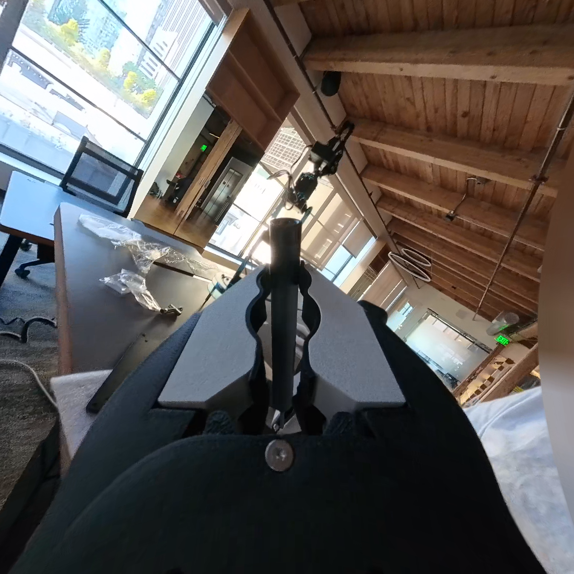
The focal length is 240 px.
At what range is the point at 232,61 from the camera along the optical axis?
8.253 feet

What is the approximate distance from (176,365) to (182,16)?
12.754 feet

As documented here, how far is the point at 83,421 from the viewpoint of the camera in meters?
0.199

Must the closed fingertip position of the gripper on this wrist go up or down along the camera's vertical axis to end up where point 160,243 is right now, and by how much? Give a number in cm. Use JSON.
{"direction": "up", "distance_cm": 10.6}

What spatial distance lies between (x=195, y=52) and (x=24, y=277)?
291.5cm

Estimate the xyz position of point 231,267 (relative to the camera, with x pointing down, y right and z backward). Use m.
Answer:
(-0.353, -1.006, -4.343)

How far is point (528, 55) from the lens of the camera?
65.38 inches

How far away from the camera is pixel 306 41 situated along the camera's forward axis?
302.5cm

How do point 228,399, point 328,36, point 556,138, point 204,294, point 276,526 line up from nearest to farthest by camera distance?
point 276,526, point 228,399, point 204,294, point 556,138, point 328,36

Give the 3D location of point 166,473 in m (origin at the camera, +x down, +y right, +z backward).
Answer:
(0.037, -0.024, -0.048)

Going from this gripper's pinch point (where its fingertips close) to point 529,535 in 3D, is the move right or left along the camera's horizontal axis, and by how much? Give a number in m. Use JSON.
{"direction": "right", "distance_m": 0.207}

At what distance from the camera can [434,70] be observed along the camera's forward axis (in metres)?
2.085

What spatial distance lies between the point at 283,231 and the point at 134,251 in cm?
50.0

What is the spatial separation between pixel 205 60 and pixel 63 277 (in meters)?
3.320

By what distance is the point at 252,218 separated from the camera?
4470 mm

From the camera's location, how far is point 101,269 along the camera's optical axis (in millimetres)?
398

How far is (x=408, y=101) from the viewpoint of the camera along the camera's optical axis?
9.701 feet

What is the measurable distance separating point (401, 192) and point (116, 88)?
4.376 metres

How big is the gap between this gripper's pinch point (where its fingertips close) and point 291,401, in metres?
0.097

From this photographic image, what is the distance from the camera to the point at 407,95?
9.465 feet

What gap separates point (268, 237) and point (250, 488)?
18.08 inches

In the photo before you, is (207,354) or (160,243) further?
(160,243)

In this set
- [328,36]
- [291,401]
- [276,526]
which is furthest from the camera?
[328,36]

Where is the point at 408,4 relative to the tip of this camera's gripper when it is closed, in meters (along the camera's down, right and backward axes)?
(-2.405, 1.040, -1.906)

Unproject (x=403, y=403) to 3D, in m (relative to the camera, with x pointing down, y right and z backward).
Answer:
(0.031, 0.031, -0.064)

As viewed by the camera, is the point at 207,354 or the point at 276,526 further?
the point at 207,354

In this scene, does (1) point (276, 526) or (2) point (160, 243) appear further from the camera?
(2) point (160, 243)
